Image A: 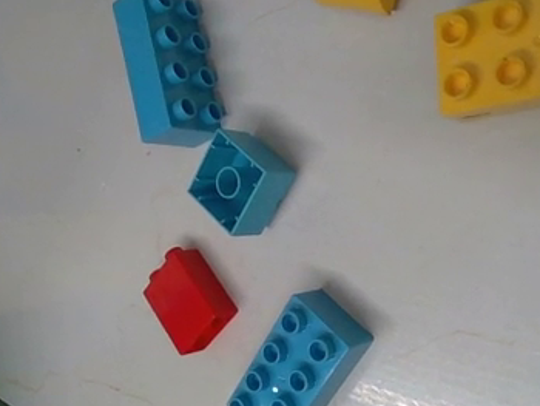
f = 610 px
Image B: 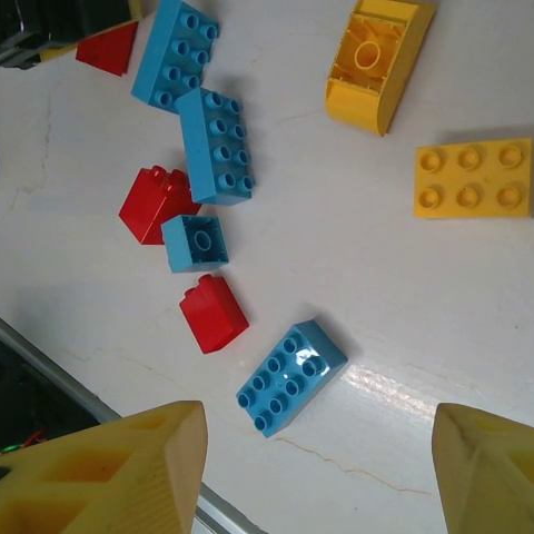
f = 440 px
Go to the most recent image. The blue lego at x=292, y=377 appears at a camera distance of 236 mm.
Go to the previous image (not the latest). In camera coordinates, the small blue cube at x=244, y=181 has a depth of 243 mm.
